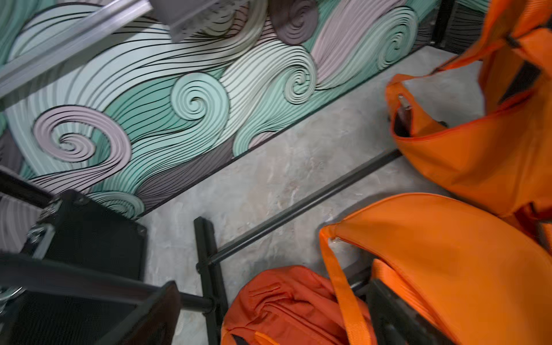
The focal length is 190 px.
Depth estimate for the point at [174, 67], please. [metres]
~0.439 metres
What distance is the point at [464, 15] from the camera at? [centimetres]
~56.0 centimetres
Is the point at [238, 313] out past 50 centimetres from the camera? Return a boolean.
false
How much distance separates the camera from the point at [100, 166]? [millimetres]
~506 millimetres
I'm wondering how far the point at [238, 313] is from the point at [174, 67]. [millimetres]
~483 millimetres
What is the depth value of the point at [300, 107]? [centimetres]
~63.1 centimetres
